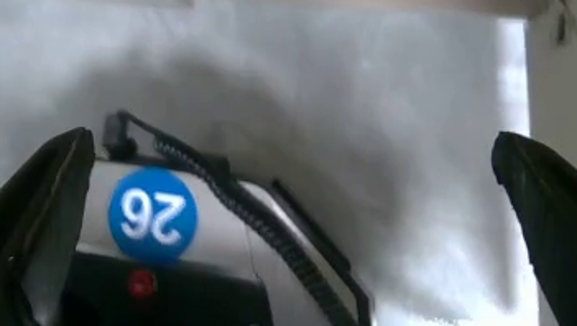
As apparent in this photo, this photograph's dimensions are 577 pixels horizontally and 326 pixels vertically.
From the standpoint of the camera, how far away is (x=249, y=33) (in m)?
0.755

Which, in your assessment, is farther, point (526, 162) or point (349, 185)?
point (349, 185)

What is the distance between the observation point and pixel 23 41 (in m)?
0.809

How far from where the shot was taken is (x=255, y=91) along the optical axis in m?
0.767

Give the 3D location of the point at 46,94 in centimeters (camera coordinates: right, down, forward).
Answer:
(-37.7, -10.7, 81.6)

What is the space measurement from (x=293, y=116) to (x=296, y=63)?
0.242ft

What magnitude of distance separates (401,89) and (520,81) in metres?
0.150

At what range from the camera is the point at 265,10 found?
2.450 feet

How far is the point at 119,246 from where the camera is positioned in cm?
56.7

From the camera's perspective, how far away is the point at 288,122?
0.768 meters

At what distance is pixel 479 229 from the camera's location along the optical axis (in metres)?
0.750

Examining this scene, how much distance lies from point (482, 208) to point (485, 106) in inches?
5.43

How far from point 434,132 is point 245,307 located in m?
0.360

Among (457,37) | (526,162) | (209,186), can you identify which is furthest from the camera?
(457,37)

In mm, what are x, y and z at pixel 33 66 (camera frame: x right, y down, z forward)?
(-396, -150, 813)

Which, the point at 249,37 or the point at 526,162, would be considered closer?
the point at 526,162

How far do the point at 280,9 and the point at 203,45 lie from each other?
122 mm

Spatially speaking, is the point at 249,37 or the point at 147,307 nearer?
the point at 147,307

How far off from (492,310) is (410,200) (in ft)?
0.619

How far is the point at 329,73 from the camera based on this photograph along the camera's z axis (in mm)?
749

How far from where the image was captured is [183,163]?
1.818 ft

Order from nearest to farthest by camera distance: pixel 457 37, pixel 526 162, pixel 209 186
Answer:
pixel 526 162
pixel 209 186
pixel 457 37

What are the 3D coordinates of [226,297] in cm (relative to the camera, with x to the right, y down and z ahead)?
(-6.5, 13.9, 55.7)
